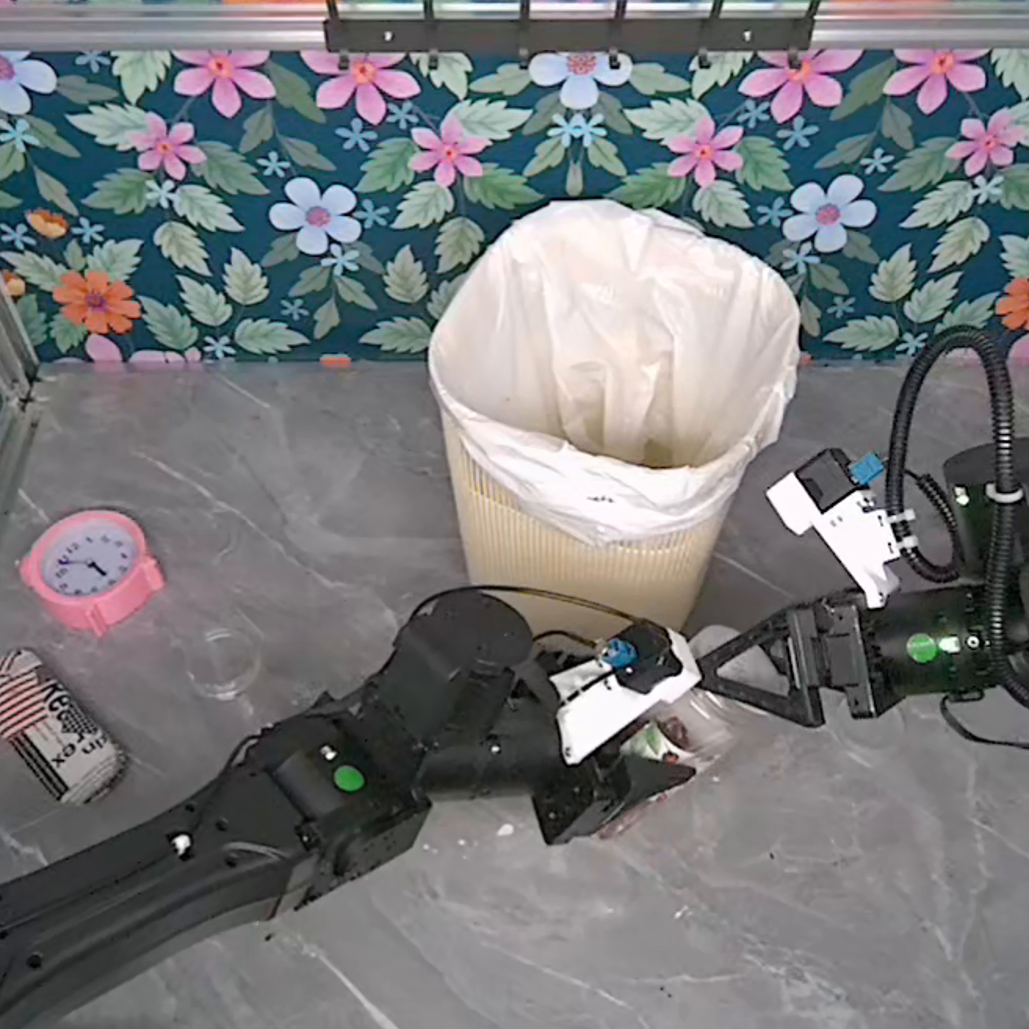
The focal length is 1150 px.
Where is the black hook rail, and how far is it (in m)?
(426, 32), 0.937 m
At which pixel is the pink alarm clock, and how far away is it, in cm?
(88, 569), 103.2 cm
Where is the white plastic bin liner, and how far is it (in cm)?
(597, 370), 97.2 cm
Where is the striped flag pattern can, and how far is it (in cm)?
(35, 708), 93.6 cm
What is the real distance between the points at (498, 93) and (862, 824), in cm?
68.8
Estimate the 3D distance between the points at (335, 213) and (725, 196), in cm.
37.8
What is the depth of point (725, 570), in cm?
105.9
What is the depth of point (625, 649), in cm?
62.4
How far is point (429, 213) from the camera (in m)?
1.117
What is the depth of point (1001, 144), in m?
1.059
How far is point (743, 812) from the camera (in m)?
0.922
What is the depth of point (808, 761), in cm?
94.8
